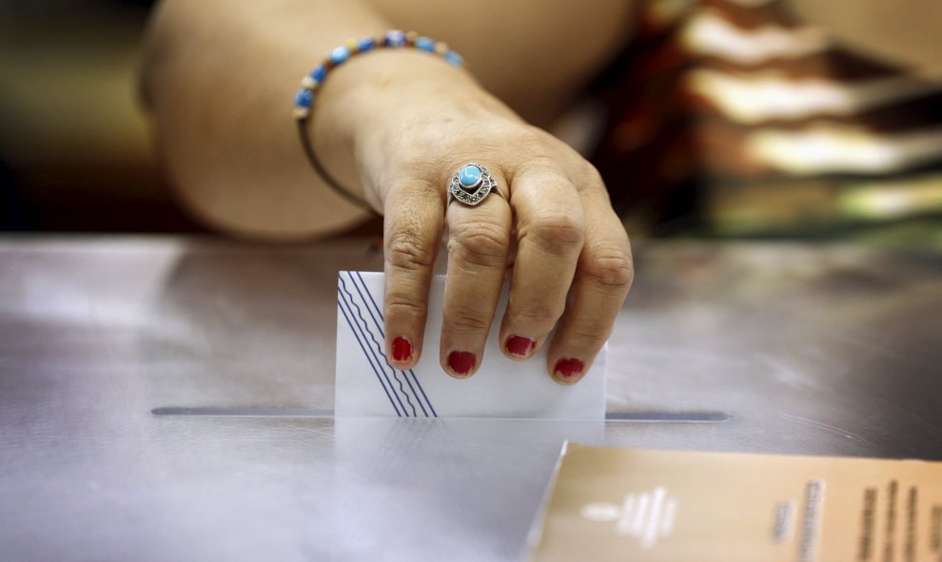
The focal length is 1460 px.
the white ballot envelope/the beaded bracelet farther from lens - The beaded bracelet.
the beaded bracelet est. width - 7.0 centimeters.
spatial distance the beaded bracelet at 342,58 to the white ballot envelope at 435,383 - 20.6 centimeters.
